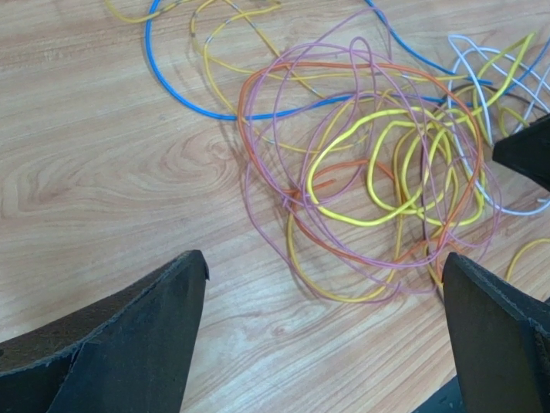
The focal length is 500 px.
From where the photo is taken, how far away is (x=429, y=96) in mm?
317

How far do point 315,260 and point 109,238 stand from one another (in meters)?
0.100

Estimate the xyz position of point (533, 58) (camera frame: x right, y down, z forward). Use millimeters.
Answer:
(203, -117, 373)

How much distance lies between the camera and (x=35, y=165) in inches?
8.57

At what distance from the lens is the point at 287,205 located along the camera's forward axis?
25.9cm

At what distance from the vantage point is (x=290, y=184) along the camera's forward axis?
0.264 m

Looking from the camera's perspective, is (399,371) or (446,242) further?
(446,242)

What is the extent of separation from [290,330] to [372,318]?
4.8 centimetres

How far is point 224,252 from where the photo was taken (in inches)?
9.50

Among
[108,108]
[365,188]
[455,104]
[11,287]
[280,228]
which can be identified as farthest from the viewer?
[455,104]

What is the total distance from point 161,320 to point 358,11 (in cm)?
25.7

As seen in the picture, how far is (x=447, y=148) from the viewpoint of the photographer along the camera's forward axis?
313 millimetres

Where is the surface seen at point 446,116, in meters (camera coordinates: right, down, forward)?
(0.113, -0.059, 0.319)

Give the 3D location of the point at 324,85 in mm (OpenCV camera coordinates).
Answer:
(29, -69, 286)

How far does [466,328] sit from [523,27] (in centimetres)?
34.4

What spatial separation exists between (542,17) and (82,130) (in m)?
0.366

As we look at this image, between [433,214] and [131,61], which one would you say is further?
[433,214]

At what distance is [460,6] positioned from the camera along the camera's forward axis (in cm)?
34.9

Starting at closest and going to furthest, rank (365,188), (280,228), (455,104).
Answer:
1. (280,228)
2. (365,188)
3. (455,104)

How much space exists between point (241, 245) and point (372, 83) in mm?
132

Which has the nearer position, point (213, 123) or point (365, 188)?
point (213, 123)

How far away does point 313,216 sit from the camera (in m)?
0.264

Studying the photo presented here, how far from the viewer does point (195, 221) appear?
0.784 feet
